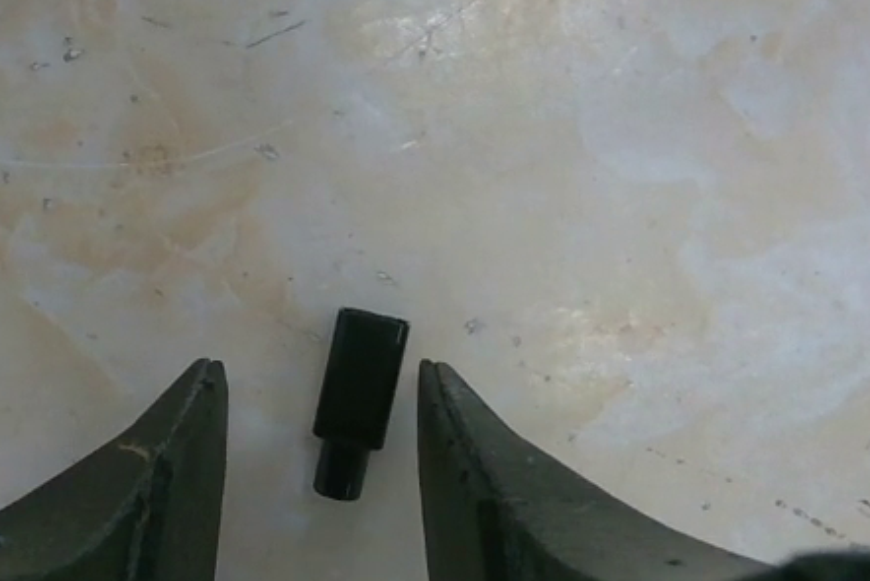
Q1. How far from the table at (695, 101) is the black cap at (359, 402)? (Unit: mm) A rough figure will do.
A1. 82 mm

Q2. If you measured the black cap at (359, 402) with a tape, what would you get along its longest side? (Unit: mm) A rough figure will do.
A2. 35 mm

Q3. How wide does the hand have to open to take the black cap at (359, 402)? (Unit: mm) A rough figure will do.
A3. 13 mm

